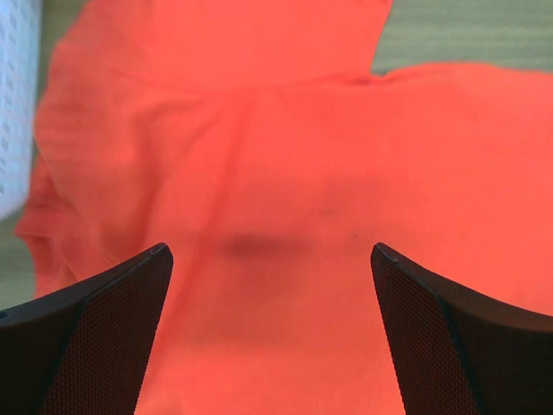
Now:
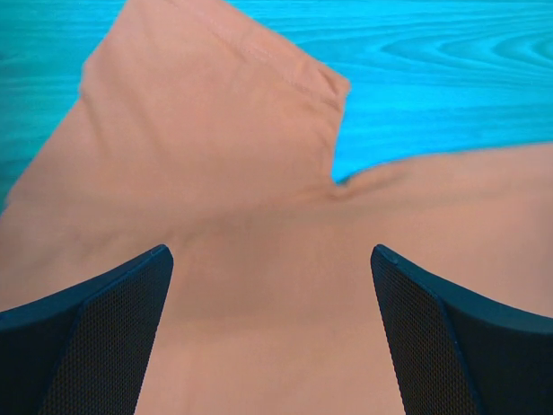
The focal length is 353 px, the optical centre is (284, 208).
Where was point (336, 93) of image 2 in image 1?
out of view
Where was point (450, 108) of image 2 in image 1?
out of view
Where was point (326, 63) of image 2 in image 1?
out of view
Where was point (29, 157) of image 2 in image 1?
out of view
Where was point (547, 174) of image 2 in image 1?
out of view
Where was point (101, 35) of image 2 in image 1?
out of view
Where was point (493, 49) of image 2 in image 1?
out of view
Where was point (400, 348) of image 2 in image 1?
on the gripper
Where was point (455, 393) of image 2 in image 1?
on the gripper
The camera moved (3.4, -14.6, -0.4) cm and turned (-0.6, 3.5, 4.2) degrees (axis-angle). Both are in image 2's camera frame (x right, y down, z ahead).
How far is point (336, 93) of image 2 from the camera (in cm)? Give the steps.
Same point in image 1: out of view, so can't triangulate
Depth ~ 24.9 cm
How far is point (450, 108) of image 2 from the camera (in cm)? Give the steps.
Same point in image 1: out of view, so can't triangulate
Depth ~ 26.1 cm
